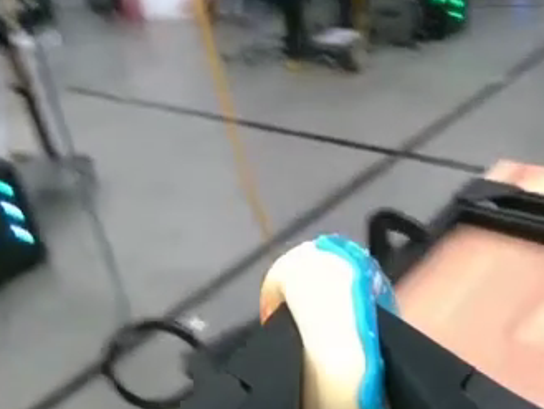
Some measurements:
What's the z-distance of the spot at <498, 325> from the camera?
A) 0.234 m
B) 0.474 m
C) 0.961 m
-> B)
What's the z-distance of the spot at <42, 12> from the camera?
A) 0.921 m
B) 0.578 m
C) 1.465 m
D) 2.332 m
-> D)
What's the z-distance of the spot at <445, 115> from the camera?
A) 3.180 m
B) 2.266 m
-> A)
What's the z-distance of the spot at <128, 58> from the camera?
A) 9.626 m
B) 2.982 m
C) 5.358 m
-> C)
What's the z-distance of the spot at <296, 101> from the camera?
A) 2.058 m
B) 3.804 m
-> B)
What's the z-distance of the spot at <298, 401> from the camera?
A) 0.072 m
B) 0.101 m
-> A)
